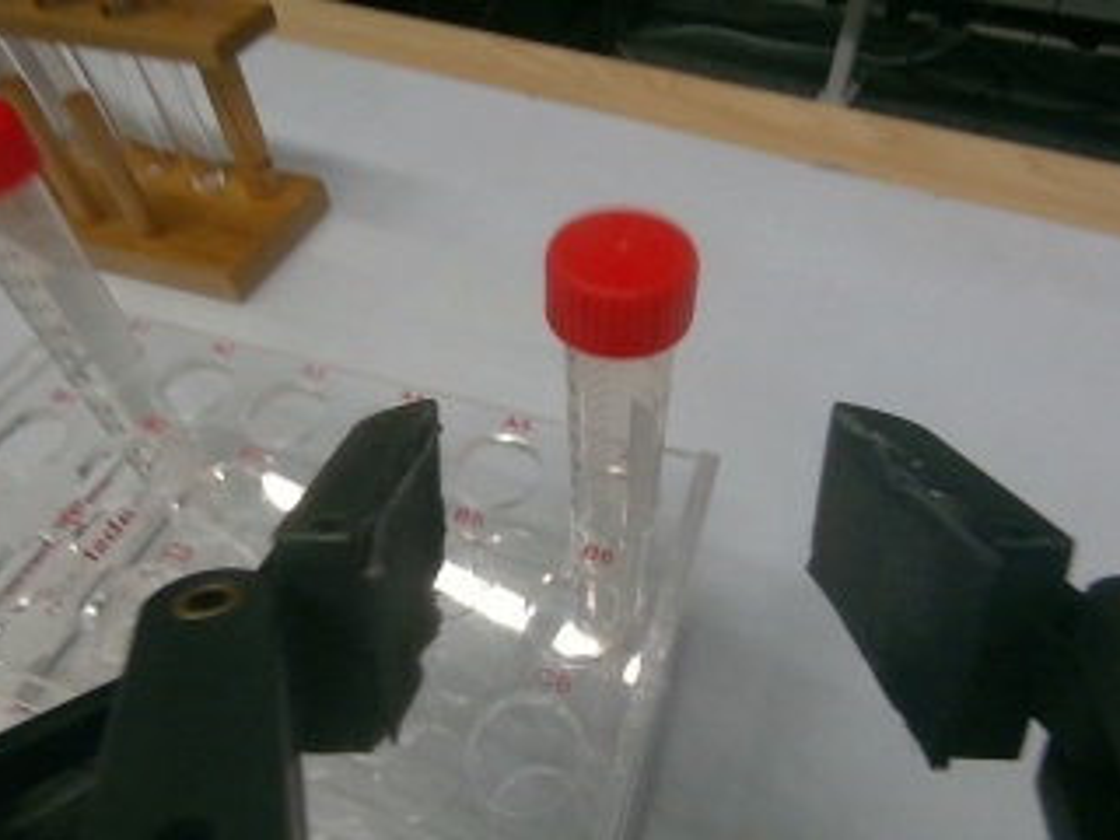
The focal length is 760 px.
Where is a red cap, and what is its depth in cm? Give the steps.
Location: (621, 253)
Opposite edges: (547, 283), (694, 283)
Apparent size = 694 − 547 = 147 px
Physical size ≈ 1.9 cm
Depth = focal length × physical size / apparent size = 760 × 1.9 / 147 = 9.8 cm
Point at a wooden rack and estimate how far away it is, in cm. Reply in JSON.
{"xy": [194, 236], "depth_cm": 29.3}
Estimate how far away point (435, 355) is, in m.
0.27
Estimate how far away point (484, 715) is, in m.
0.12
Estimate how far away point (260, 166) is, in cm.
29.8
